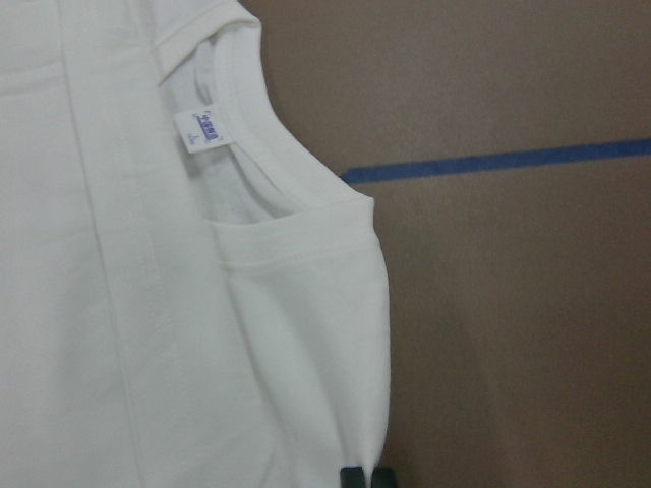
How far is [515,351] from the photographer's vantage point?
0.678 ft

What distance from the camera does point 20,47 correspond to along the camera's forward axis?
28.1 centimetres

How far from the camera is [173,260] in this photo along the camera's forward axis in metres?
0.220

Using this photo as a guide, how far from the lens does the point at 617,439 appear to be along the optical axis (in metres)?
0.190

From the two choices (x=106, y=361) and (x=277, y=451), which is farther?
(x=106, y=361)

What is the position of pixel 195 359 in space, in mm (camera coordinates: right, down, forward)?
(-56, 50, 203)

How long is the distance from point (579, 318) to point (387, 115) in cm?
14.3

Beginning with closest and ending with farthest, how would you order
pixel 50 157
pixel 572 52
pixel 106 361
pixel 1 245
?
1. pixel 106 361
2. pixel 1 245
3. pixel 50 157
4. pixel 572 52

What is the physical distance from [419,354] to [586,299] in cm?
8.2

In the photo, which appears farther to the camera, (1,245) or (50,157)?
(50,157)

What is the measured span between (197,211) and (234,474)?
0.119m

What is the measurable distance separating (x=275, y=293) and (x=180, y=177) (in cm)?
8.3

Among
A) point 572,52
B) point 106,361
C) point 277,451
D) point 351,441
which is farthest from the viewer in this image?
point 572,52

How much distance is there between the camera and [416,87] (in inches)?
10.75

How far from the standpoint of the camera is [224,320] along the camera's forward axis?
0.680 ft

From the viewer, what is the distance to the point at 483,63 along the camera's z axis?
0.919ft

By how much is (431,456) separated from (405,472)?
0.041ft

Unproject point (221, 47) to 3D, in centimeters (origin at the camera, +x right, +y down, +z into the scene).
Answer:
(-6.3, -11.7, 28.1)

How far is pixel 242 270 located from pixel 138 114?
11.4cm

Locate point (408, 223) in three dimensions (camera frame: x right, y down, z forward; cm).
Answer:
(4.1, -1.0, 23.5)

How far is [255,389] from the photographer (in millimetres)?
195

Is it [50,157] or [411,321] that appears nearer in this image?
[411,321]

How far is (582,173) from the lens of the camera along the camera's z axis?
246 millimetres
